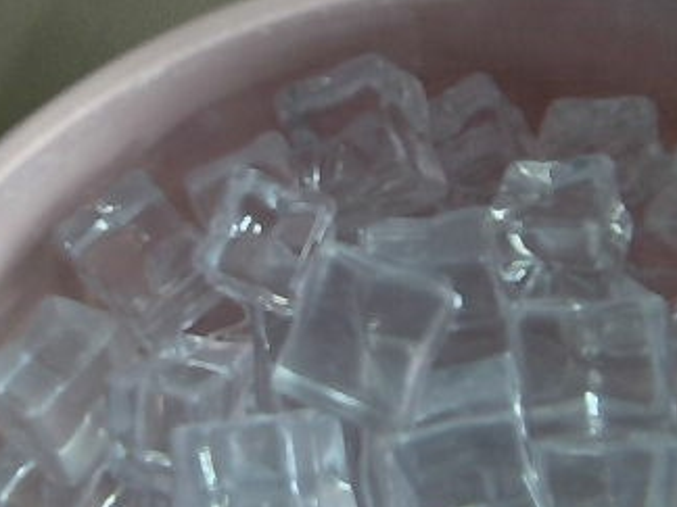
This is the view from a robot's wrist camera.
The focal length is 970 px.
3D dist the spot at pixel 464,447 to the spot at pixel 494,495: 1.0 cm
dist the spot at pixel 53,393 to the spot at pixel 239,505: 4.0 cm
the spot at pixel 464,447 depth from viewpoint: 16.7 cm
